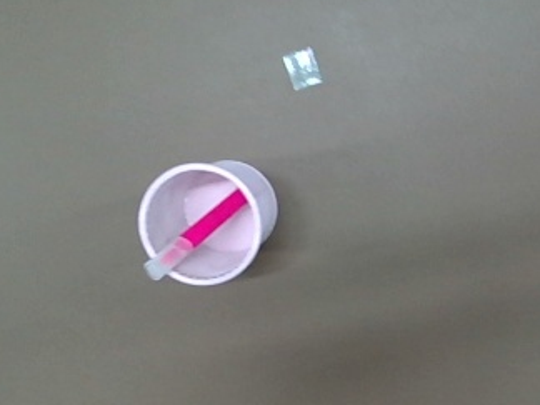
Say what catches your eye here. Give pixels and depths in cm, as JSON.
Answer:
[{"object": "pink marker", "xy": [202, 227], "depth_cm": 50.0}, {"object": "small scrap", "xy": [302, 70], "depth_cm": 54.9}, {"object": "pink cup", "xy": [254, 194], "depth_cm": 48.1}]

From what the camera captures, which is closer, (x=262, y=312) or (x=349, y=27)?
(x=349, y=27)

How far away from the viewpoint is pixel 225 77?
0.56 meters

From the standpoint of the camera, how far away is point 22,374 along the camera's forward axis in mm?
626

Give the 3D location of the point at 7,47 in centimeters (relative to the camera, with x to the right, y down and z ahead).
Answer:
(-22.1, -13.1, 58.8)

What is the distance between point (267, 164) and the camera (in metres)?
0.56

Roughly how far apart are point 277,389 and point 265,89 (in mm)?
268

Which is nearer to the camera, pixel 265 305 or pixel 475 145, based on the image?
pixel 475 145

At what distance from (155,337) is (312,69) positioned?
27.8cm

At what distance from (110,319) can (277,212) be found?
0.604 ft

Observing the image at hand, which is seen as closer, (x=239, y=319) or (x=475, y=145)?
(x=475, y=145)

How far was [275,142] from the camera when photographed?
560mm

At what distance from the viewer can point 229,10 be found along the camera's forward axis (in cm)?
55.3

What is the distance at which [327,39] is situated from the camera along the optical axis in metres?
0.54

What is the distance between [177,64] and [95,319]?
0.790 feet

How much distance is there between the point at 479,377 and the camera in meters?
0.56

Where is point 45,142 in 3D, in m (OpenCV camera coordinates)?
(-0.192, -0.051, 0.593)

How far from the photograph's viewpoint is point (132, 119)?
22.76 inches
